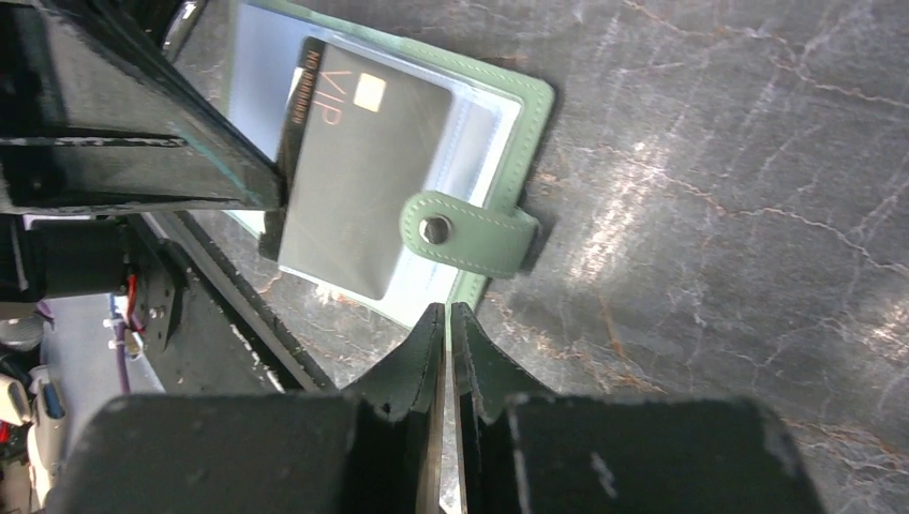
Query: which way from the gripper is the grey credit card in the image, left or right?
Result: left
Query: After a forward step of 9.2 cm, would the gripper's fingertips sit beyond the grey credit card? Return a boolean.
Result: True
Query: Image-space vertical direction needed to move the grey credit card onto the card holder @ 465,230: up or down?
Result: down
